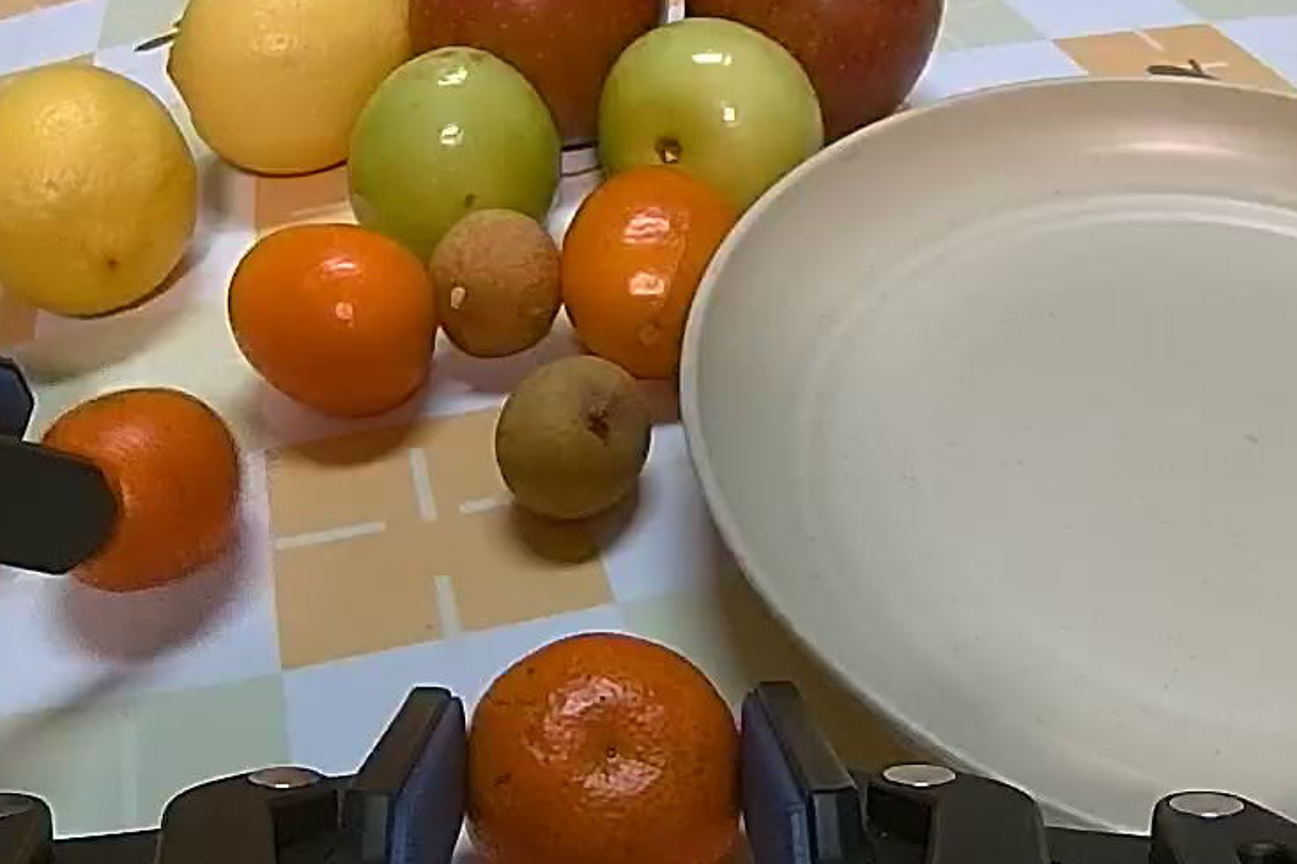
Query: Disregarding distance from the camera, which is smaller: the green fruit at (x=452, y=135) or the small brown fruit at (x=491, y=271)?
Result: the small brown fruit
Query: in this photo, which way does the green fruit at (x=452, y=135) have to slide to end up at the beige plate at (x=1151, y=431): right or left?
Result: right
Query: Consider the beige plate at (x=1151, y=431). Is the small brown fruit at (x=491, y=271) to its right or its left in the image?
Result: left
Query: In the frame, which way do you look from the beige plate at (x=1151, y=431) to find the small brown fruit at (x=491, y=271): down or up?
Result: up
